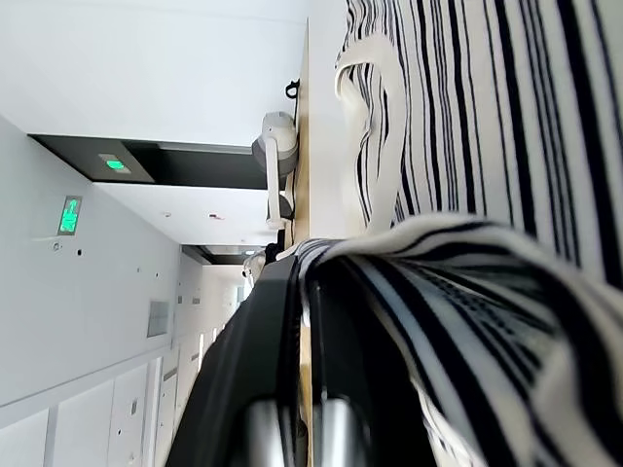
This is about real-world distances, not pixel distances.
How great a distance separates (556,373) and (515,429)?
0.02 m

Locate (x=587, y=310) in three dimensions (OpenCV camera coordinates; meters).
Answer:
(0.063, 0.014, 0.068)

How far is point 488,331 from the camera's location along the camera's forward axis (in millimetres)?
82

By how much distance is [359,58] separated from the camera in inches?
7.70

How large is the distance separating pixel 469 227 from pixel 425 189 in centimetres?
4.2

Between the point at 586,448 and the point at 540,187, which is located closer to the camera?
the point at 586,448

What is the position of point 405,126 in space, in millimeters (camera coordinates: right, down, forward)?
(44, -59, 141)

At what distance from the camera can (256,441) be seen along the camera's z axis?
0.05m

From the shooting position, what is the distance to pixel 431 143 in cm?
12.7

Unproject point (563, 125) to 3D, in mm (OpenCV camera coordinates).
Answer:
(72, -36, 85)

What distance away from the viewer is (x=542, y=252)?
7.7cm

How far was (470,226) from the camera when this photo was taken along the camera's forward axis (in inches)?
3.48

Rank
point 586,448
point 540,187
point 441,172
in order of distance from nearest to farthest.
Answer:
point 586,448 → point 540,187 → point 441,172

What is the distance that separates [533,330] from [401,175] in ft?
0.29

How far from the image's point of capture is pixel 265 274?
80 millimetres

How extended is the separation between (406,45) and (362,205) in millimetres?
82

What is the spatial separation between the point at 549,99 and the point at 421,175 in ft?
0.16

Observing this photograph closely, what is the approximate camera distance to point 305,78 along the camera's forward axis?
61.9cm

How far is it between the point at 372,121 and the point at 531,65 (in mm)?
87

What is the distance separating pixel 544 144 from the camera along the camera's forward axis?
0.293 feet

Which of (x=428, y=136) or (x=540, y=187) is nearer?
(x=540, y=187)

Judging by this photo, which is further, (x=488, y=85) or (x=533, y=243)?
(x=488, y=85)

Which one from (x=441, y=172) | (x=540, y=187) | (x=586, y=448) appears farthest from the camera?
(x=441, y=172)
